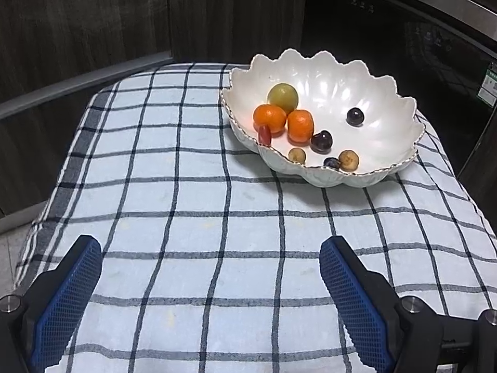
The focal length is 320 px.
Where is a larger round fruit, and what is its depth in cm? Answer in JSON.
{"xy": [273, 116], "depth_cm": 42.4}
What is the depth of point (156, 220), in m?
0.346
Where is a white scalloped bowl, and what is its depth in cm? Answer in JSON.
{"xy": [331, 87], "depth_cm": 50.2}
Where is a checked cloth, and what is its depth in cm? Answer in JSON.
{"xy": [212, 355], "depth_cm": 23.6}
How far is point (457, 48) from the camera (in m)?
0.477
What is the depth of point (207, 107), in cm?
50.2
